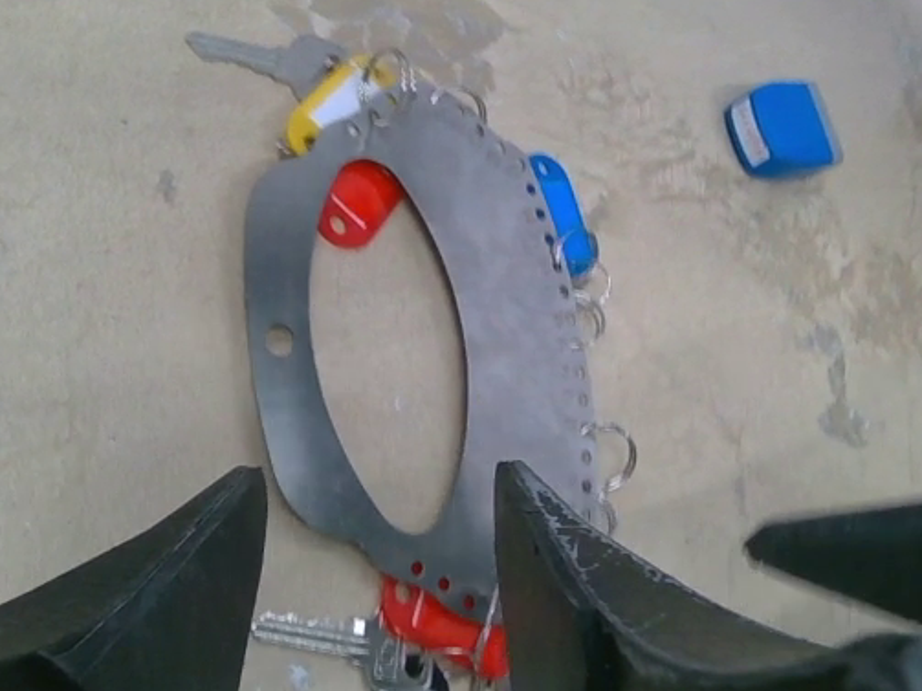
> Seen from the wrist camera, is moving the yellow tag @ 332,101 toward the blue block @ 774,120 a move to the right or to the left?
right
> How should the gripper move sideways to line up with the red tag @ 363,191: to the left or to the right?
left
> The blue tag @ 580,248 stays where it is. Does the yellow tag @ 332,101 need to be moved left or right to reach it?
right
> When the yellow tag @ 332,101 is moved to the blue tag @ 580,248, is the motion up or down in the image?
down
